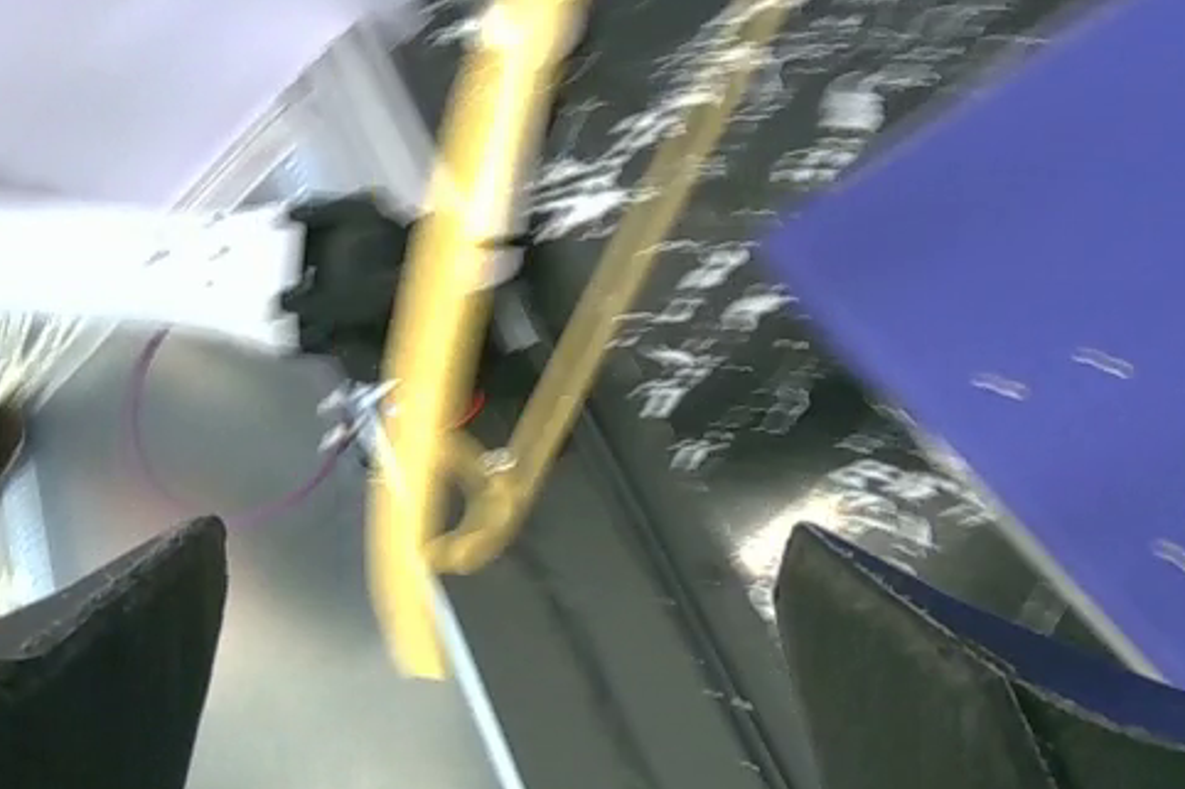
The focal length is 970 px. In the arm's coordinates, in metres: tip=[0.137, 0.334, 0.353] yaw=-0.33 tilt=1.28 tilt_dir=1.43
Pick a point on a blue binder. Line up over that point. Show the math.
Blue binder: at (1048, 274)
Going straight down, the gripper lands at: (919, 676)
Error right in the picture ≈ 0.082 m
Error up in the picture ≈ 0.142 m
Picture right, in the arm's axes = (cos(yaw), sin(yaw)) = (cos(-0.33), sin(-0.33)) = (0.946, -0.324)
Picture up, in the arm's axes = (-sin(yaw), cos(yaw)) = (0.324, 0.946)
Move = error right × picture right + error up × picture up = 0.082 × (0.946, -0.324) + 0.142 × (0.324, 0.946) = (0.124, 0.108) m
New position = tip + move = (0.137, 0.334) + (0.124, 0.108) = (0.261, 0.442) m
Length of the move = √(0.124² + 0.108²) = 0.164 m
Lined up already (within 0.02 m)? 0.164 ≥ 0.02, so no
